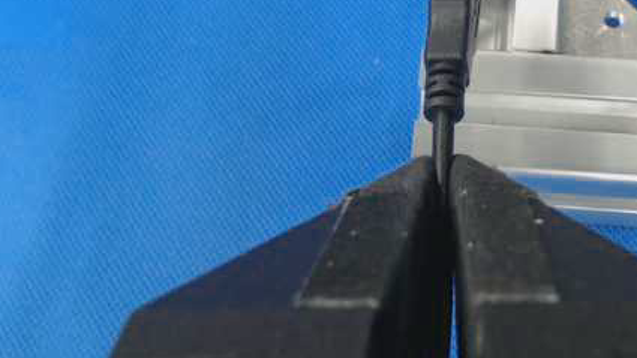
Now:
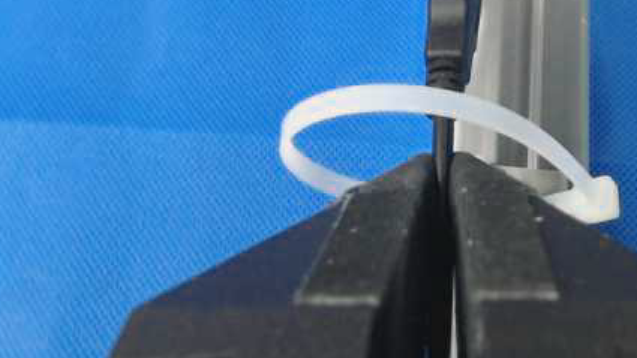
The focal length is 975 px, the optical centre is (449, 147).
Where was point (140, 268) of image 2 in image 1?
[181, 10]
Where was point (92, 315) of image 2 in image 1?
[141, 46]
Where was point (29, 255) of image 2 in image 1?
[87, 1]
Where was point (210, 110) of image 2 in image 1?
out of view
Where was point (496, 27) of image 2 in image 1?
out of view
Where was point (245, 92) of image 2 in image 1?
out of view
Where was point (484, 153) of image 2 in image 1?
out of view
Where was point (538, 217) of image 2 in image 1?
on the gripper
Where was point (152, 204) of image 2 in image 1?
out of view
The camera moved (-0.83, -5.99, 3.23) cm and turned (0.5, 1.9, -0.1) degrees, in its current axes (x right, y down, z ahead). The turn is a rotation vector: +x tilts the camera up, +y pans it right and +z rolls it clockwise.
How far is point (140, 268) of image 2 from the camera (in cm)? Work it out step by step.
In image 1: (181, 10)
Lens distortion: small
Without the rotation = (181, 10) rotated by (-0.5, -1.9, 0.1) degrees = (146, 17)
Shift in y = 17 - 268 = -251 px
Pixels from centre = 17 - 147 = -130 px
Depth = (focal length · move down - pixels from centre · move ahead) / shift = (975 · (-5.99) - (-130) · 3.23) / (-251) = (-5840.25 - (-419.9)) / (-251) = -5420.35 / (-251) = 21.6 cm
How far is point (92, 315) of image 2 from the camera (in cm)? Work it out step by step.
In image 1: (141, 46)
Lens distortion: small
Without the rotation = (141, 46) rotated by (-0.5, -1.9, 0.1) degrees = (106, 53)
Shift in y = 53 - 315 = -262 px
Pixels from centre = 53 - 147 = -94 px
Depth = (focal length · move down - pixels from centre · move ahead) / shift = (975 · (-5.99) - (-94) · 3.23) / (-262) = (-5840.25 - (-303.62)) / (-262) = -5536.63 / (-262) = 21.1 cm
